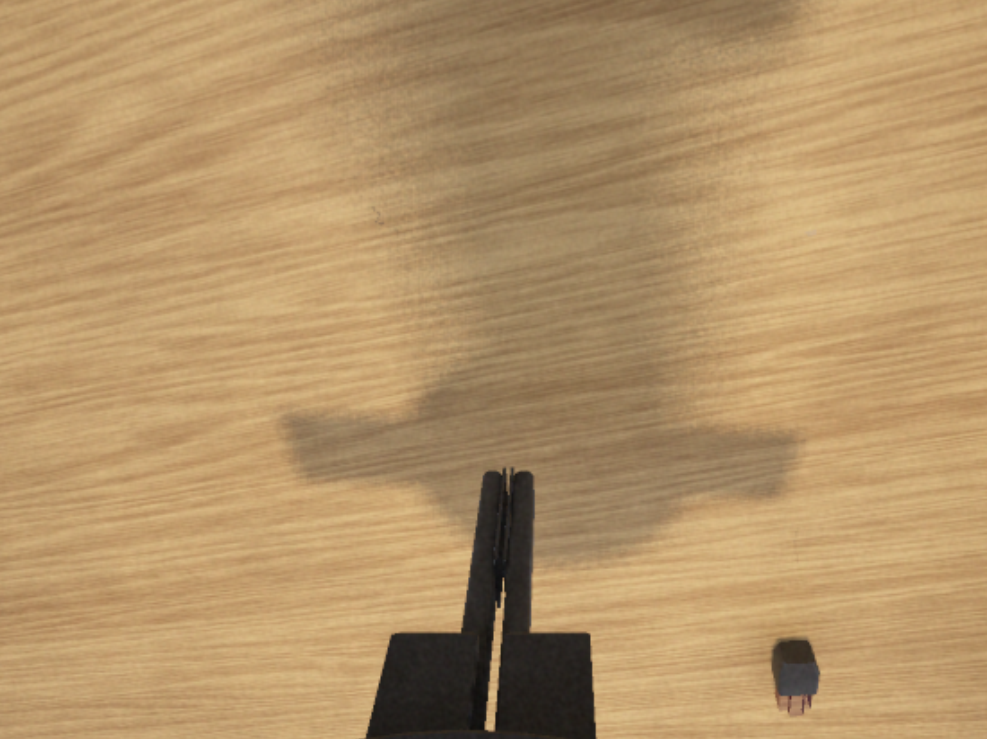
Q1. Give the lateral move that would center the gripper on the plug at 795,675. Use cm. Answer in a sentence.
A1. For the fingers to line up with the plug at 795,675, the hand should shift 9.5 centimeters to the right.

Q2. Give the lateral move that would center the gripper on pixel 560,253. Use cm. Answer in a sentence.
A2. For the fingers to line up with pixel 560,253, the hand should shift 1.3 centimeters to the right.

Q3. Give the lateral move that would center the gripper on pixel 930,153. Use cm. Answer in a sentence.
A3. For the fingers to line up with pixel 930,153, the hand should shift 8.9 centimeters to the right.

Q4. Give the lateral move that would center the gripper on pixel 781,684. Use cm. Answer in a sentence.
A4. For the fingers to line up with pixel 781,684, the hand should shift 9.2 centimeters to the right.

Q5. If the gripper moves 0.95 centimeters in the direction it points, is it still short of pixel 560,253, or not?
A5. yes

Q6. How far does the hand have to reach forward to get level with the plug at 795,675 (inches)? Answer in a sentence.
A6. The gripper's remaining advance to be level with the plug at 795,675 is 0.2 inches.

